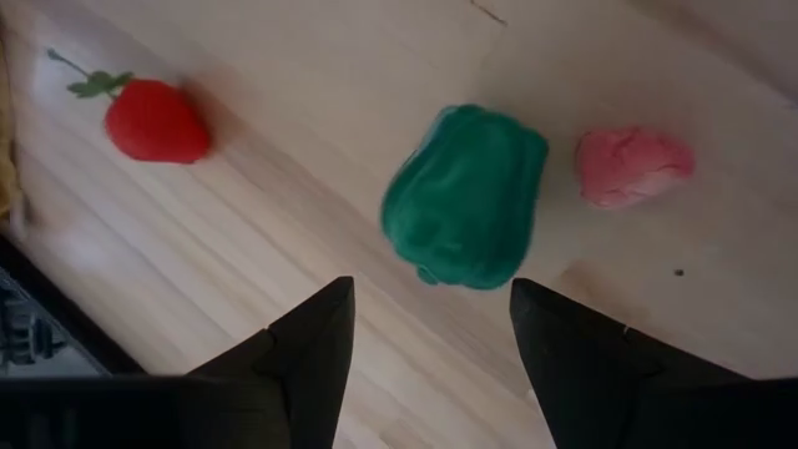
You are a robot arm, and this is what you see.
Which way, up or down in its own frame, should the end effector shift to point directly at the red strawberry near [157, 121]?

Up.

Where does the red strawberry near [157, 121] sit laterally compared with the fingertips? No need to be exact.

Left by 12 cm.

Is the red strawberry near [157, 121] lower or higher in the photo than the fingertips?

Higher.

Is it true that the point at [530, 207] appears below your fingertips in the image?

No.

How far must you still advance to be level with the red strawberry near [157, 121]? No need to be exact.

9 cm.

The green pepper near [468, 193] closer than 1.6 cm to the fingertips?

No.

